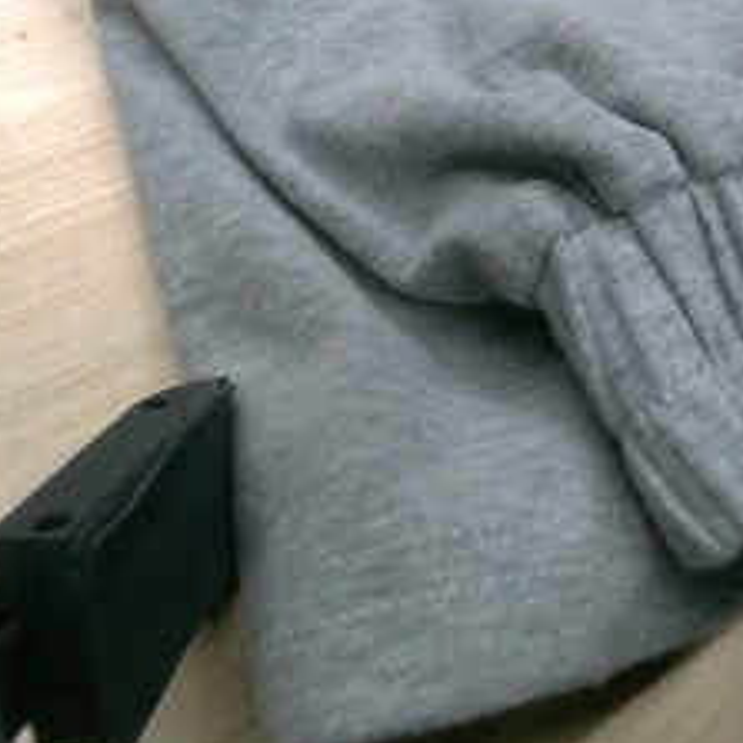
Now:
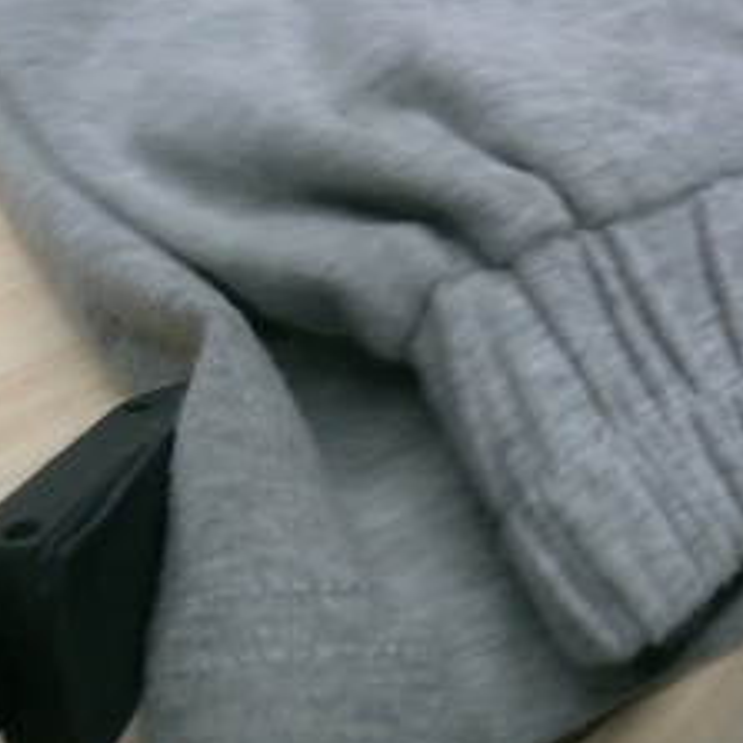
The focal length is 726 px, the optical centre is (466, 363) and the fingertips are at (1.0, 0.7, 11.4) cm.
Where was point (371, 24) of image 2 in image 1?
[508, 3]
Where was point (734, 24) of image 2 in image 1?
out of view
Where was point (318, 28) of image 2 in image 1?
[455, 13]
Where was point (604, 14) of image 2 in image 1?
out of view
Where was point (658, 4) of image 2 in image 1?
out of view
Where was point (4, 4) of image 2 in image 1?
out of view
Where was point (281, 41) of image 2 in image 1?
[421, 33]
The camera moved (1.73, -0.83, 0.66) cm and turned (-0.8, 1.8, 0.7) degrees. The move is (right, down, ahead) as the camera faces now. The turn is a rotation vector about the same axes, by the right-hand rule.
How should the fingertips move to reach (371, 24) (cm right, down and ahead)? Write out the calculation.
Match in image 1: (508, 3)
Lens distortion: small
Corrected for the turn = (508, 3) rotated by (0.8, -1.8, -0.7) degrees = (481, -10)
Disparity in x = 481 - 371 = 110 px
Pixels from centre = 481 - 466 = 15 px
Depth = (focal length × move right - pixels from centre × move ahead) / disparity = (726 × 1.73 - 15 × 0.66) / 110 = (1255.98 - 9.9) / 110 = 1246.08 / 110 = 11.3 cm
Right of the camera = (x - centre x) × depth / focal length = (371 - 466) × 11.3 / 726 = -1.5 cm
Down from the camera = (y - centre y) × depth / focal length = (24 - 363) × 11.3 / 726 = -5.3 cm
Offset = (right, down, depth) - fingertips = (-1.5, -5.3, 11.3) - (1.0, 0.7, 11.4) = (-2.5, -6.0, -0.1) cm
Would the fingertips close on that exact spot? no
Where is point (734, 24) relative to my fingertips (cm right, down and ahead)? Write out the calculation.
Match in image 1: out of view, so can't triangulate
Depth ≈ 12.5 cm
Right of the camera = (x - centre x) × depth / focal length = (734 - 466) × 12.5 / 726 = 4.6 cm
Down from the camera = (y - centre y) × depth / focal length = (24 - 363) × 12.5 / 726 = -5.8 cm
Offset = (right, down, depth) - fingertips = (4.6, -5.8, 12.5) - (1.0, 0.7, 11.4) = (3.6, -6.5, 1.1) cm
Would the fingertips close on that exact spot? no
